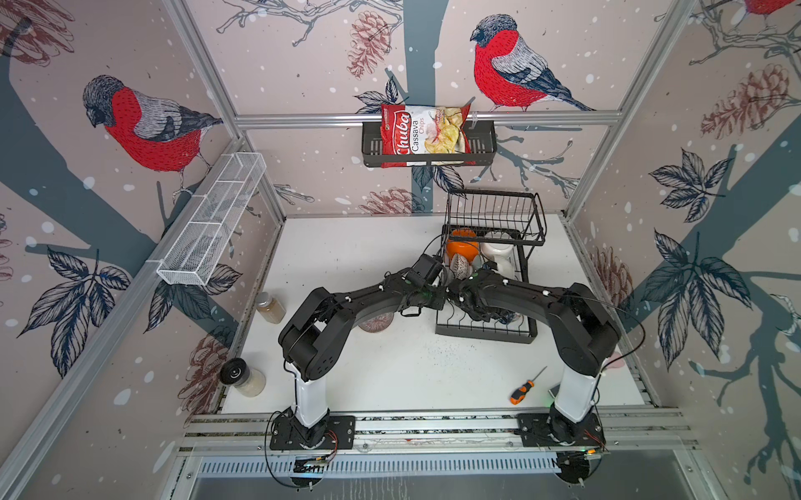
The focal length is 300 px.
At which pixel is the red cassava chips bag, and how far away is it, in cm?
(404, 128), 88.2 cm
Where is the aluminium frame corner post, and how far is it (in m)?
(177, 10), 0.714 m
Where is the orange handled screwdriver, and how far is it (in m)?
(519, 395), 0.790 m
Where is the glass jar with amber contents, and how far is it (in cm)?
(269, 307), 88.2 cm
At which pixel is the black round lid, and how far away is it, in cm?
(234, 366), 74.2 cm
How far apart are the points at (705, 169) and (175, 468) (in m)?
1.400
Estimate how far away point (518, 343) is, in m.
0.879
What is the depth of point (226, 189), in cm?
86.9
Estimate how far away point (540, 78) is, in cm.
88.4
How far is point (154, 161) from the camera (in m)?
0.686
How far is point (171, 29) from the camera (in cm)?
73.1
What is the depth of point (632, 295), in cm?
92.8
